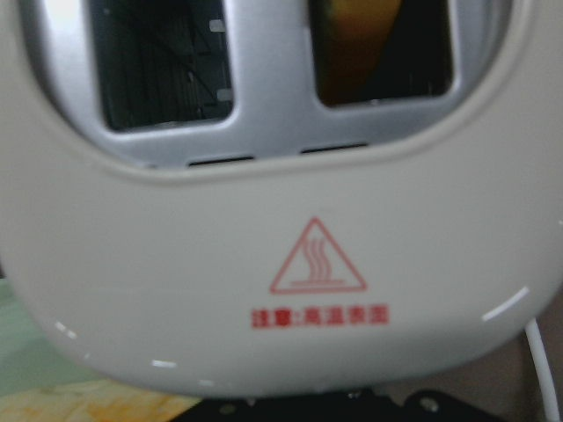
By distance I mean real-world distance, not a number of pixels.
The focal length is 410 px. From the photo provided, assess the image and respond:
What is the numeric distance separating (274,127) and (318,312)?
0.036 metres

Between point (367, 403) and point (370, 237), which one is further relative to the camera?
point (367, 403)

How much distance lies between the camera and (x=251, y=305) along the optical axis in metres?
0.078

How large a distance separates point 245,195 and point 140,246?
0.023m

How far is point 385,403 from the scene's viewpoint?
0.373ft

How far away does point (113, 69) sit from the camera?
87 millimetres

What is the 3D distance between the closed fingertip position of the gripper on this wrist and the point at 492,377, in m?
0.135

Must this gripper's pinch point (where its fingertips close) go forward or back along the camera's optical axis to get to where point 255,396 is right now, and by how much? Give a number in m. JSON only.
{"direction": "back", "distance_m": 0.079}

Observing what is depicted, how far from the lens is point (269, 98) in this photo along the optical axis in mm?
78

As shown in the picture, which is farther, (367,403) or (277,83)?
(367,403)

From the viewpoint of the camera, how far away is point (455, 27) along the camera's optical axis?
0.241 feet

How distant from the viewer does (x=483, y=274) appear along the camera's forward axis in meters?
0.075

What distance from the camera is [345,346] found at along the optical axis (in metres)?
0.077

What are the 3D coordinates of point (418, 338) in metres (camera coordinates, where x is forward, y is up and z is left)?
(0.076, -0.025, -0.025)

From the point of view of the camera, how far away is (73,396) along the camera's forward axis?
21.7 cm

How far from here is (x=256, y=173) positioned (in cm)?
7.7

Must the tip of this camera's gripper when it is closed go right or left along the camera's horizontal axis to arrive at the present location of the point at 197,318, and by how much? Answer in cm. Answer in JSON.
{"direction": "left", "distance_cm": 2.8}

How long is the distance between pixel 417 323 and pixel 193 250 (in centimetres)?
4.4

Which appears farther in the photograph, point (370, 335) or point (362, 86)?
point (362, 86)

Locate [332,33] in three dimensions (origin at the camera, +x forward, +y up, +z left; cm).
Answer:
(9.2, 3.9, -1.0)

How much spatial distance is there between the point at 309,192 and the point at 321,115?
15 mm

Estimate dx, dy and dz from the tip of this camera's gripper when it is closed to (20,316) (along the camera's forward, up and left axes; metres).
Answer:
(0.076, -0.003, 0.166)

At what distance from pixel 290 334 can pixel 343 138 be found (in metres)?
0.039

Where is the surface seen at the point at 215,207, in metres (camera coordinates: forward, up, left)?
(0.078, 0.000, 0.014)
